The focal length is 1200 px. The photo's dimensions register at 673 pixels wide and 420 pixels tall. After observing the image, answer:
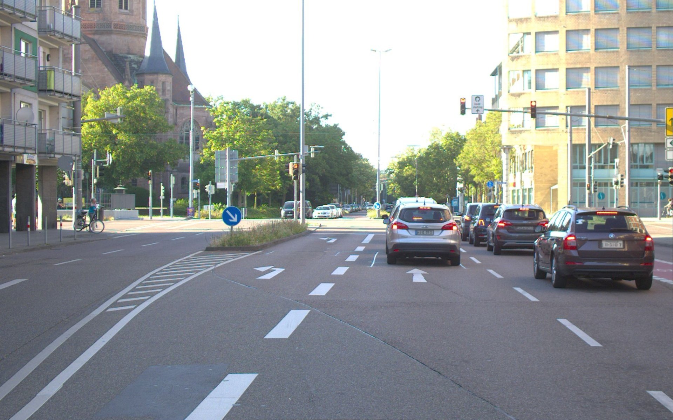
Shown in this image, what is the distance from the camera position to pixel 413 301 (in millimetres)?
17532

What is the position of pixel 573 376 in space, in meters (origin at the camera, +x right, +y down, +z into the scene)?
(2.04, 1.44, 10.22)

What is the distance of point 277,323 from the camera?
14.1 metres

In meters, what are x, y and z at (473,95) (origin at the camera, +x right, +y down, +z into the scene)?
(6.55, -5.17, 56.63)

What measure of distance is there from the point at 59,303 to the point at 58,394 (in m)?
8.28

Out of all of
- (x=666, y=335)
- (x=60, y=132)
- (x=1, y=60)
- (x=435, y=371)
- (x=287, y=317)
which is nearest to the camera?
(x=435, y=371)

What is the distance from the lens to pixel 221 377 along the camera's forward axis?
32.9 feet

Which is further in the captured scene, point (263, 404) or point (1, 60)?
point (1, 60)

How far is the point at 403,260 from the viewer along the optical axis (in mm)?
28912

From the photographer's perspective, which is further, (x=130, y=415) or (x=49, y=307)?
(x=49, y=307)

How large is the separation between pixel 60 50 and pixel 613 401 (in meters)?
52.8

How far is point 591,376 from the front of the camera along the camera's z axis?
10.2 meters

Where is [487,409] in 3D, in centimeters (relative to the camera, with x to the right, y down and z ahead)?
(108, 143, 846)

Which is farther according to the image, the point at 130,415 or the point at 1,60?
the point at 1,60

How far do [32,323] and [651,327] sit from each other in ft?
24.7

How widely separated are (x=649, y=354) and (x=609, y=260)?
8529 millimetres

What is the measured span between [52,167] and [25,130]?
9.50 m

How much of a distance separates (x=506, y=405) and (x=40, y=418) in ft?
10.9

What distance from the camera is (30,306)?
669 inches

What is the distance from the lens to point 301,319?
14.5m

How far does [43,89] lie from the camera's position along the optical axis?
54.3m

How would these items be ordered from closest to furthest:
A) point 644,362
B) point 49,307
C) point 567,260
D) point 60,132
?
point 644,362 → point 49,307 → point 567,260 → point 60,132

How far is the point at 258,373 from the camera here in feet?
33.3
